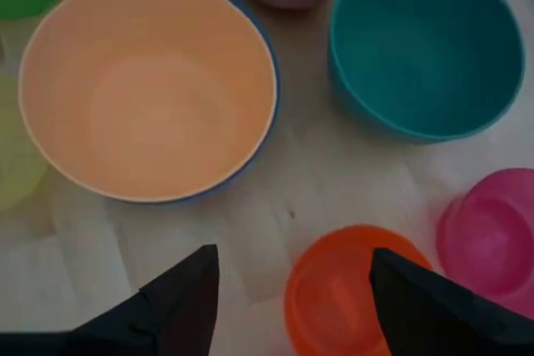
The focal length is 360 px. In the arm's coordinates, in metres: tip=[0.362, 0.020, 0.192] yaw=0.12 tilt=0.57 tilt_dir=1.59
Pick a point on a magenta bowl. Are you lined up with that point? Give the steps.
Magenta bowl: at (521, 256)
Spot straight below the gripper: (254, 274)
Error right in the picture ≈ 0.241 m
Error up in the picture ≈ 0.015 m
Picture right, in the arm's axes = (cos(yaw), sin(yaw)) = (cos(0.12), sin(0.12)) = (0.993, 0.120)
Picture up, in the arm's axes = (-sin(yaw), cos(yaw)) = (-0.120, 0.993)
Move = error right × picture right + error up × picture up = 0.241 × (0.993, 0.120) + 0.015 × (-0.120, 0.993) = (0.238, 0.044) m
New position = tip + move = (0.362, 0.020) + (0.238, 0.044) = (0.600, 0.064) m
Length of the move = √(0.238² + 0.044²) = 0.242 m
Lined up (within 0.02 m)? 0.242 ≥ 0.02, so no
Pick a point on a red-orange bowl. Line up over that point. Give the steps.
Red-orange bowl: at (349, 312)
Spot straight below the gripper: (254, 274)
Error right in the picture ≈ 0.082 m
Error up in the picture ≈ -0.032 m
Picture right, in the arm's axes = (cos(yaw), sin(yaw)) = (cos(0.12), sin(0.12)) = (0.993, 0.120)
Picture up, in the arm's axes = (-sin(yaw), cos(yaw)) = (-0.120, 0.993)
Move = error right × picture right + error up × picture up = 0.082 × (0.993, 0.120) + (-0.032) × (-0.120, 0.993) = (0.085, -0.022) m
New position = tip + move = (0.362, 0.020) + (0.085, -0.022) = (0.447, -0.002) m
Length of the move = √(0.085² + (-0.022)²) = 0.088 m
Already lined up (within 0.02 m)? 0.088 ≥ 0.02, so no
